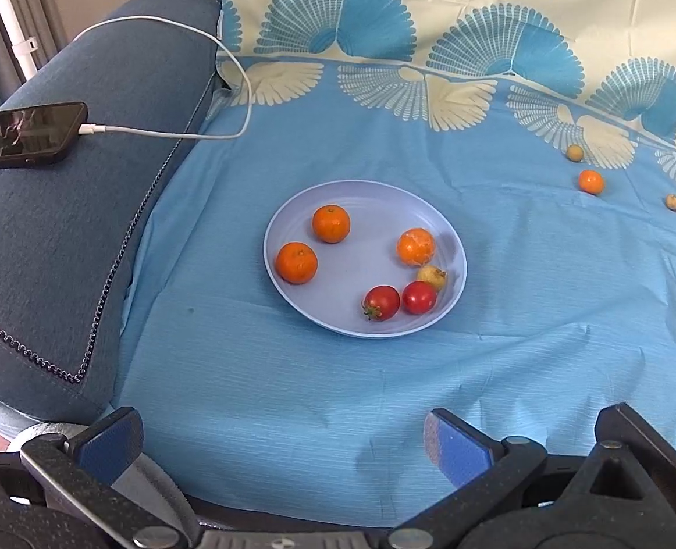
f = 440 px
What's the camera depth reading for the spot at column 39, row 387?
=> Around 239 mm
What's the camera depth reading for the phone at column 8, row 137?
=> Around 272 mm
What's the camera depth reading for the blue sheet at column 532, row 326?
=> Around 395 mm
